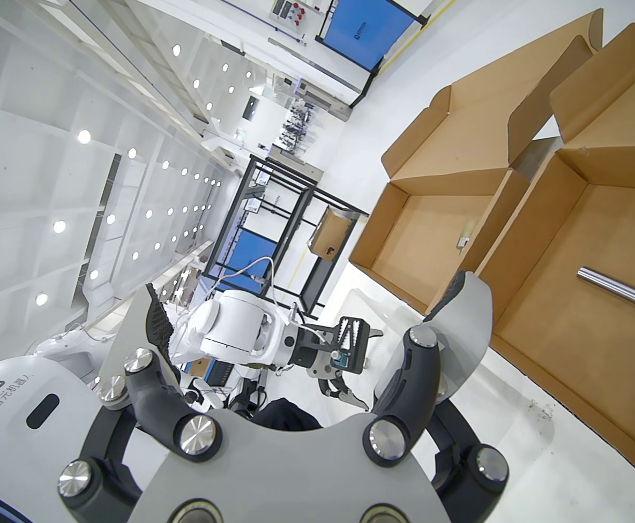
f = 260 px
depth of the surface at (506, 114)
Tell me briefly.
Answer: 37 cm.
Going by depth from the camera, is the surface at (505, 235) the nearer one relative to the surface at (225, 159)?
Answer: yes
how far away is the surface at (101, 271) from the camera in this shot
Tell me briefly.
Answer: 422 cm, roughly.
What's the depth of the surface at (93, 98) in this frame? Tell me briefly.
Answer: About 307 cm from the camera.
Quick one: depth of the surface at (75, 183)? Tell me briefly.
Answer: Close to 325 cm.
